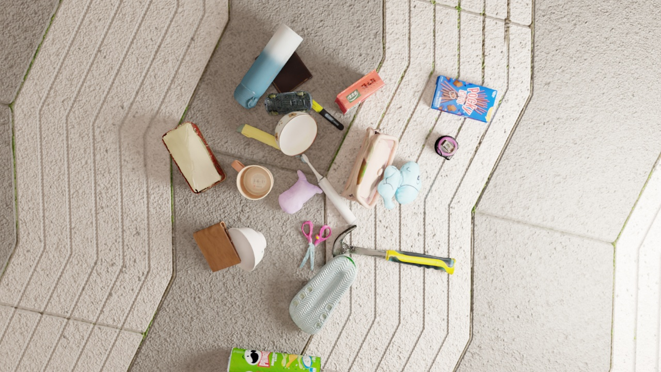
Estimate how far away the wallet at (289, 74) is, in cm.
119.6
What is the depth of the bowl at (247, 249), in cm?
118.8
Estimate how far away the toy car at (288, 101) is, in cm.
118.9
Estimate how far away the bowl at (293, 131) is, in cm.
117.5
